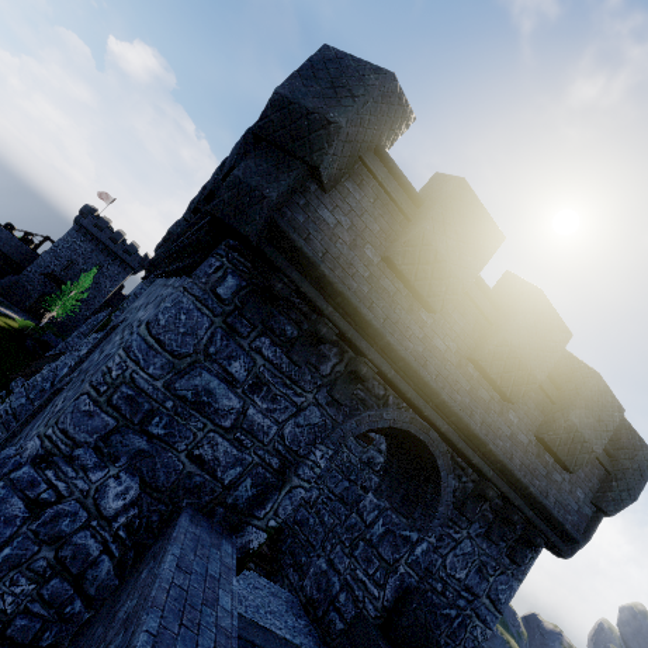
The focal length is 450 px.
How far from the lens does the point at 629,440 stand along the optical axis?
1015 cm

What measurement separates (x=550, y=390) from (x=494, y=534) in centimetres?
327

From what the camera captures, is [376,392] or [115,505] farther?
[376,392]

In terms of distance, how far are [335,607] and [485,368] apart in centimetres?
568

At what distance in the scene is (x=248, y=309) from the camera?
678 cm

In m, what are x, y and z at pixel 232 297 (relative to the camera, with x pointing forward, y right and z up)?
(6.86, -1.34, 0.40)

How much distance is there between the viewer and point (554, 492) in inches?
367

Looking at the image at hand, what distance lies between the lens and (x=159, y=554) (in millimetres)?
5431

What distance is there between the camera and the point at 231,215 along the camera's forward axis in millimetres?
6503

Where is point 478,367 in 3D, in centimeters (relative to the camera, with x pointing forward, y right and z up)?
(800, 284, -79)

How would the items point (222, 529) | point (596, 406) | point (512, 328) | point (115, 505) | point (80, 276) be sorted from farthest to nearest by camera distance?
1. point (80, 276)
2. point (596, 406)
3. point (512, 328)
4. point (222, 529)
5. point (115, 505)

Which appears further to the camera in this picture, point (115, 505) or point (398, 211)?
point (398, 211)

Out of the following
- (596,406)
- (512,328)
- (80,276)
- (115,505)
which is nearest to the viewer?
(115,505)

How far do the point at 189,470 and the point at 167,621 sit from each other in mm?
3061

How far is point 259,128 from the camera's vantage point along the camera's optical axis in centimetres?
676

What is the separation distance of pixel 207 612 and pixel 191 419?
2.83 meters

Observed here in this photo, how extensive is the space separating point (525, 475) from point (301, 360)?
5449mm

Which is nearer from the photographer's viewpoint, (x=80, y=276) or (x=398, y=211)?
(x=398, y=211)

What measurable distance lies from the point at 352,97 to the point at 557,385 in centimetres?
693

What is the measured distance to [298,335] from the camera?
7312 millimetres

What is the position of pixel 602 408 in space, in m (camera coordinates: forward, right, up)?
(8.90, 5.79, -1.75)

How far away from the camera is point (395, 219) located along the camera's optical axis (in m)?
7.26

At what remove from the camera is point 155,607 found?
392cm
